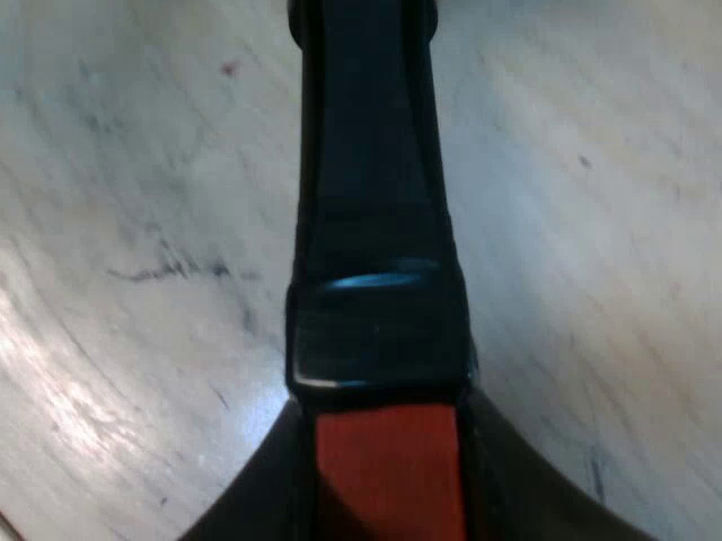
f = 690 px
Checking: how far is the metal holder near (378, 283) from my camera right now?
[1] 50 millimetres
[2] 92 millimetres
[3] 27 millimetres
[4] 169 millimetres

2

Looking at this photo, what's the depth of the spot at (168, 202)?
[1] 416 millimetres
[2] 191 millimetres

2

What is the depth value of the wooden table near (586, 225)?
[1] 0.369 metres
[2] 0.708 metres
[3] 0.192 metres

3

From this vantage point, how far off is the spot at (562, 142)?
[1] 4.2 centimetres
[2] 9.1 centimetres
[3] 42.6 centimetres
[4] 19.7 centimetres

4

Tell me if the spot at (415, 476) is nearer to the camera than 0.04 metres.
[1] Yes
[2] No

2

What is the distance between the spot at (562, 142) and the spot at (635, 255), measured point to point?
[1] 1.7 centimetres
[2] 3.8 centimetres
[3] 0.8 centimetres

2

